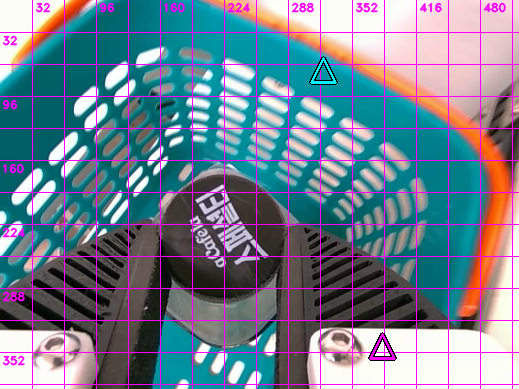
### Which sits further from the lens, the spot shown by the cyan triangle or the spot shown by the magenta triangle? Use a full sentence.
As for the spot shown by the magenta triangle and the spot shown by the cyan triangle, the farther away is the spot shown by the cyan triangle.

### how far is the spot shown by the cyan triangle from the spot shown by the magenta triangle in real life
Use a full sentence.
The spot shown by the magenta triangle and the spot shown by the cyan triangle sit about 22.5 cm from each other.

